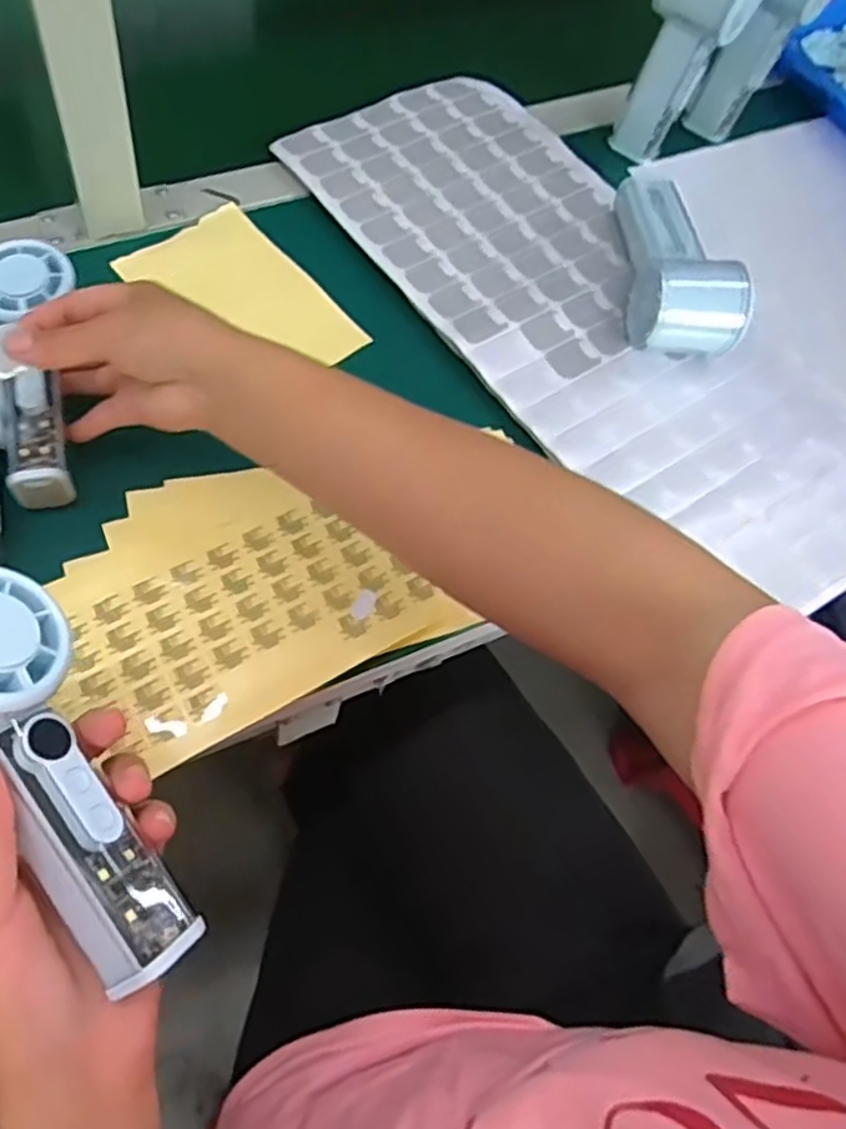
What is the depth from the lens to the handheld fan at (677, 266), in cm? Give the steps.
Edges: (671, 181), (671, 356)
Actual size parallel to the image plane ≈ 11.5 cm
Size in pixels = 356 - 181 = 175 px
Focal length ≈ 780 px
Distance = focal length × actual size / size in pixels = 780 × 11.5 / 175 = 51.3 cm
